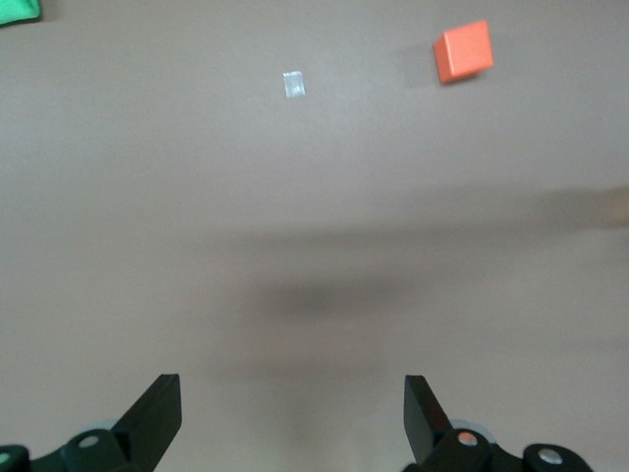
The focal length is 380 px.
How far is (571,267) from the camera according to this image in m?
0.538

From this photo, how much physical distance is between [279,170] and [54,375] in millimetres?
501

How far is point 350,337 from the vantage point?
1.895 ft

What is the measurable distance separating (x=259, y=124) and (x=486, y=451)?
477 mm

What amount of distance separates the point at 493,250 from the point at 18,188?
0.688m

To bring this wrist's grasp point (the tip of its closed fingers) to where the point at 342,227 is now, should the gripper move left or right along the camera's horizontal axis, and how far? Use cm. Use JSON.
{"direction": "right", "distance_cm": 4.5}

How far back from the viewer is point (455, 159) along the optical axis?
0.510 metres

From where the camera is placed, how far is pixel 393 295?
1.833 feet

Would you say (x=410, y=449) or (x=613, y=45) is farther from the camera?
(x=410, y=449)

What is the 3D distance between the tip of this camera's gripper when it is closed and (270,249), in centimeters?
39.3

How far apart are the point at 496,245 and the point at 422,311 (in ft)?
0.464

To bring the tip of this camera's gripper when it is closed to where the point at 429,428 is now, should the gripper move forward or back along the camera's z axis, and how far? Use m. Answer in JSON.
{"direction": "back", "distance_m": 0.050}

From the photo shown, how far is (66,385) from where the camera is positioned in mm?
619

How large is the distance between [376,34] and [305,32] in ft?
0.298

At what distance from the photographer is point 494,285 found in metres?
0.549

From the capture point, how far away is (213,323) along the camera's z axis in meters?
0.582

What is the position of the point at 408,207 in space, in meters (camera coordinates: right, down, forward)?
(0.126, -0.045, 0.528)

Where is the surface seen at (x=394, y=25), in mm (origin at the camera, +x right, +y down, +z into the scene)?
(97, -270, 475)

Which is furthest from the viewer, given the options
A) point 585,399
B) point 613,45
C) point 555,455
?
point 585,399

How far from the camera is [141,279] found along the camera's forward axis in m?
0.570

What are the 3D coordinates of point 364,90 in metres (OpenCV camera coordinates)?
(0.061, -0.194, 0.494)

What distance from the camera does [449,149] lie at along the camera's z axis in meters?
0.508

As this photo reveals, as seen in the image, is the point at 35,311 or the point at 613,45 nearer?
the point at 613,45

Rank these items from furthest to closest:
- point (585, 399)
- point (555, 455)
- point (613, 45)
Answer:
point (585, 399), point (613, 45), point (555, 455)

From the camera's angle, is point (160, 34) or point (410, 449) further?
point (410, 449)

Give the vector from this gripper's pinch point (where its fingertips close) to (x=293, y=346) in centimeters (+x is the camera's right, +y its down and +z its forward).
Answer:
(-2.7, 10.1, 42.1)

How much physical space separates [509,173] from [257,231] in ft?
1.168
